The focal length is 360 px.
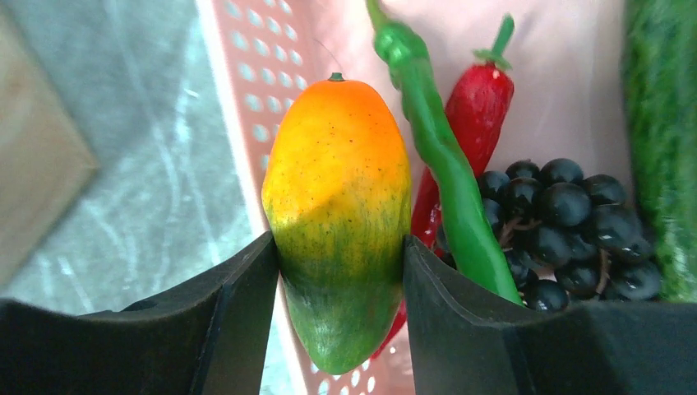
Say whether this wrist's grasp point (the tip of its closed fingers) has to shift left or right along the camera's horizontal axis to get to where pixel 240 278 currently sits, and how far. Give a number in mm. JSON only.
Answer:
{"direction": "left", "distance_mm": 25}

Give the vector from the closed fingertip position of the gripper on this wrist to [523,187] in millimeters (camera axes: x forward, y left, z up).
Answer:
(4, -79, 22)

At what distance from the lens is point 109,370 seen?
0.164ft

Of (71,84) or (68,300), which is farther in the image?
(68,300)

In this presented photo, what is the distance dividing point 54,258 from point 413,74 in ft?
1.411

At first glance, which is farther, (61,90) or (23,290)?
(23,290)

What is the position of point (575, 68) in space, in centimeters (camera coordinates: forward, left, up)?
(17.4, -10.9, 6.3)

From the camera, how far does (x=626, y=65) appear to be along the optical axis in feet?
0.473

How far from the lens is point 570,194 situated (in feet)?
0.465

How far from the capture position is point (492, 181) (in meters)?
0.163

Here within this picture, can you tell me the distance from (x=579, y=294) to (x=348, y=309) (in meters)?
0.107

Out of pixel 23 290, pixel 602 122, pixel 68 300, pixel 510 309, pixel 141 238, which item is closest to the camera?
pixel 510 309

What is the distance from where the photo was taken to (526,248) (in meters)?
0.159

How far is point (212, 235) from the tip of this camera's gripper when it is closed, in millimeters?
179

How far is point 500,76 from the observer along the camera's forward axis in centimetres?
16.3

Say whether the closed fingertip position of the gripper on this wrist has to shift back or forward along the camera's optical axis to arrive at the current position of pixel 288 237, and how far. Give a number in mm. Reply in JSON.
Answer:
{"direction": "back", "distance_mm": 25}

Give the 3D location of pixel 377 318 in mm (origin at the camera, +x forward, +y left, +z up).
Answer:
(137, -9, -47)

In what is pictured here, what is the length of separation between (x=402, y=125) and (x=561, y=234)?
10.5 cm

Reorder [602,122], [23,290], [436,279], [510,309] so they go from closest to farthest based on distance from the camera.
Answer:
[510,309] < [436,279] < [602,122] < [23,290]

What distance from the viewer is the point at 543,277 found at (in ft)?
0.540

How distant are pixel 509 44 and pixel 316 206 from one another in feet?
0.460

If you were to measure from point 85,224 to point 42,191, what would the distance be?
0.178ft

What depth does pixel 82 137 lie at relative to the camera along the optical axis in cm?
33.1

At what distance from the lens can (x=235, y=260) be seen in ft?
0.355

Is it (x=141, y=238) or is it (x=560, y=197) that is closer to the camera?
(x=560, y=197)

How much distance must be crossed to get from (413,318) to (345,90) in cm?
8.1

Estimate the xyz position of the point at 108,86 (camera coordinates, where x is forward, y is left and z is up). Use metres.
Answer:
(0.307, 0.215, 0.095)
